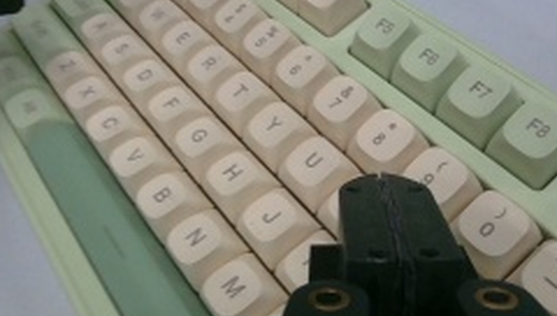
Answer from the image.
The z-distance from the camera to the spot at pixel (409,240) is 0.077 m.
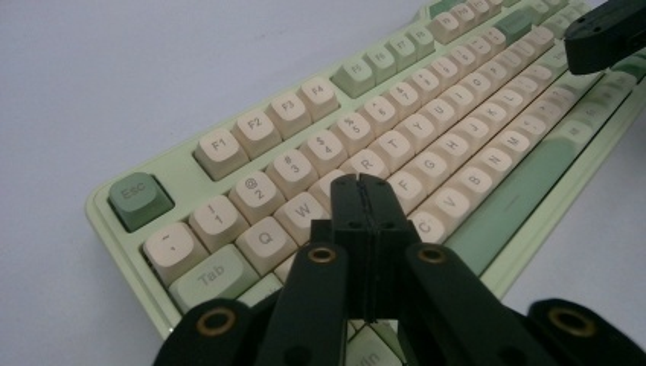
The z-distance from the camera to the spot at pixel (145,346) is 0.131 m.
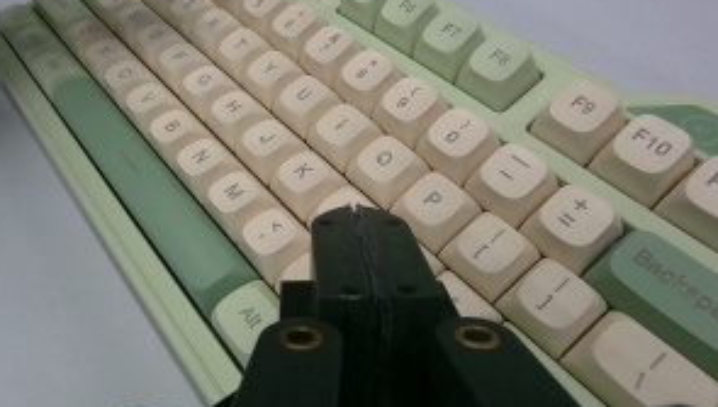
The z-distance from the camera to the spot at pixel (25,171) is 0.207 m.
